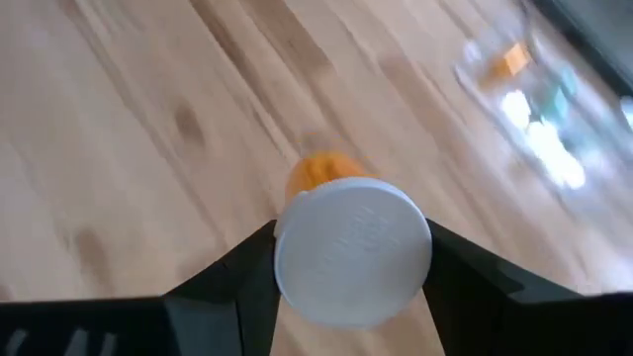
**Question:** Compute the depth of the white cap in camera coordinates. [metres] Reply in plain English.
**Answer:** The depth of the white cap is 0.086m.

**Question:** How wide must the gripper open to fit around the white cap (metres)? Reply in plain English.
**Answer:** The breadth of the white cap is about 0.043m.

